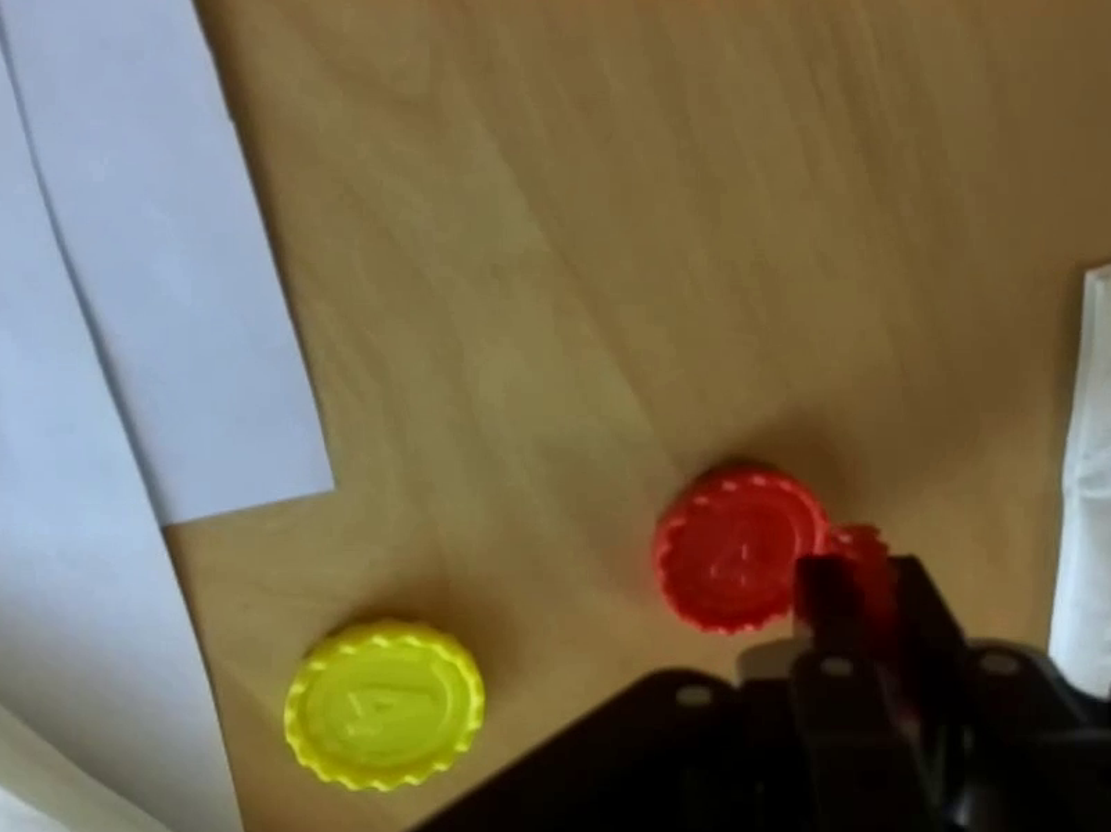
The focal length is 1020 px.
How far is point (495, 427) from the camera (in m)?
0.155
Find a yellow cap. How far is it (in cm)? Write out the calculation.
Pixel: (385, 703)
Endpoints: (284, 706), (485, 706)
Size in the image = 485 − 284 = 201 px
True size ≈ 3.1 cm
Distance from the camera = focal length × true size ÷ size in the image = 1020 × 3.1 ÷ 201 = 15.7 cm
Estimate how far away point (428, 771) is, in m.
0.174
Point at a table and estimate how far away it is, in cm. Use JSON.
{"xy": [455, 273], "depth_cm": 14.3}
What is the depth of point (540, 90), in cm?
13.5
